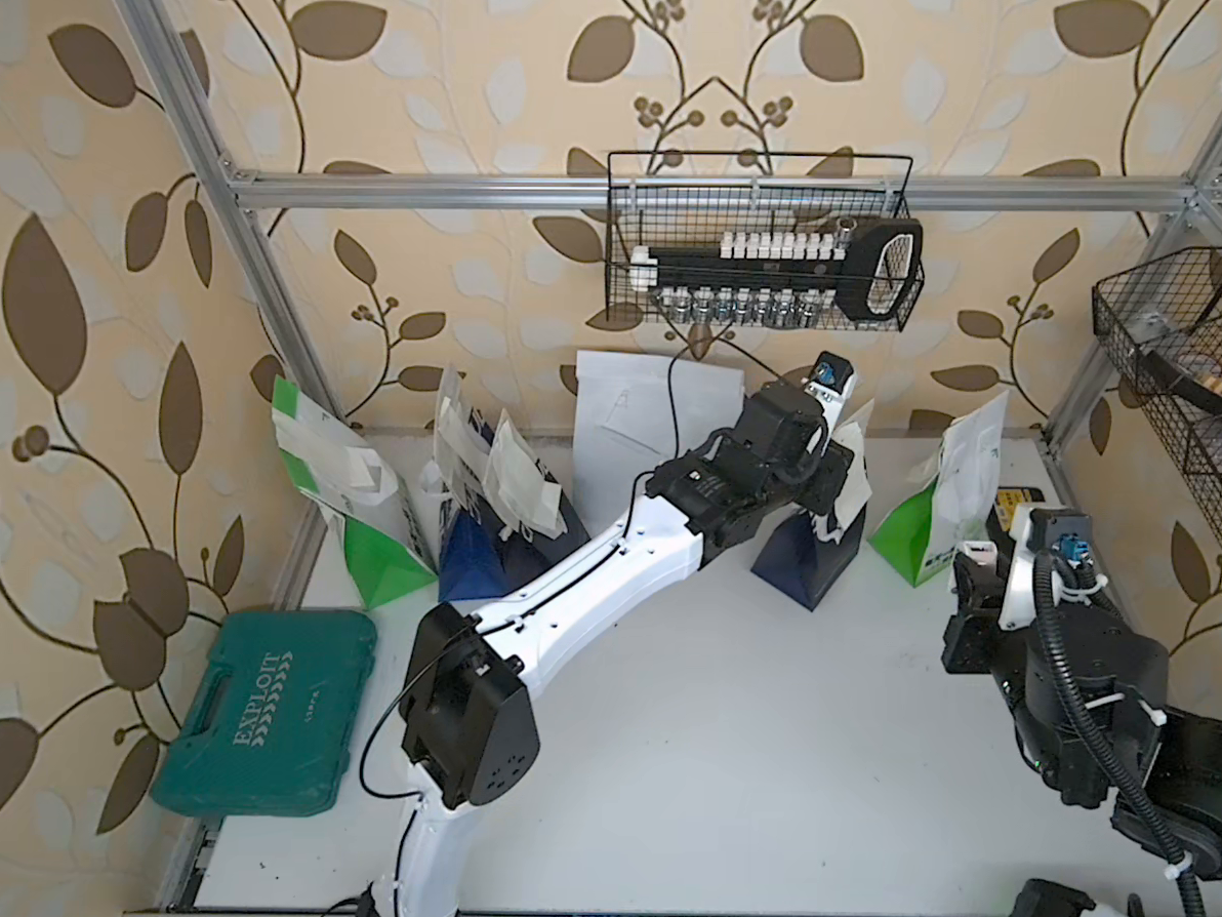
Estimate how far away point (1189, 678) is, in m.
0.97
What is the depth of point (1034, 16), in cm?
79.7
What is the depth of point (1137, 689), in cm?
41.0
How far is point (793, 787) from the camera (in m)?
0.97
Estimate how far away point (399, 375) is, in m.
1.19
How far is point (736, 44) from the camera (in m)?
0.82
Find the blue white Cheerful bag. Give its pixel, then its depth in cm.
(462, 432), 94.7 cm
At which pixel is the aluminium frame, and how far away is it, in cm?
(1214, 197), 89.8 cm
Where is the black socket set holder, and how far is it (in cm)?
(864, 267), 84.8 cm
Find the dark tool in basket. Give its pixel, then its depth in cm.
(1203, 379), 76.1 cm
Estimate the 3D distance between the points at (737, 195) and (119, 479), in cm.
75.7
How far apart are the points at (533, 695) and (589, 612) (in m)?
0.07
